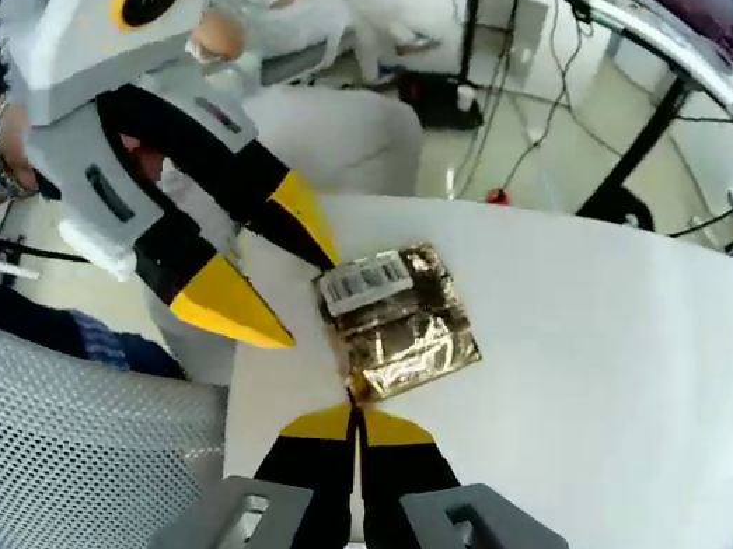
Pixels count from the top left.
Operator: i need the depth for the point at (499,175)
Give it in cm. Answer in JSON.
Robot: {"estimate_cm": 110.6}
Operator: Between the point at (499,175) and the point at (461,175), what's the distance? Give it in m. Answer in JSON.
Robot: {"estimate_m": 0.174}
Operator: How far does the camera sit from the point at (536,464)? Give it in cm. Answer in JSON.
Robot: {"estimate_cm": 10.5}
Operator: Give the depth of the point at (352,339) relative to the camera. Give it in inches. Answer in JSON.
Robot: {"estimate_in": 5.0}
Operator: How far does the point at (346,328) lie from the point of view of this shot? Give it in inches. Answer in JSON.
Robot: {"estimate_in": 5.0}
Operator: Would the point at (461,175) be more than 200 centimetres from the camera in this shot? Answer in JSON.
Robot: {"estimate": false}
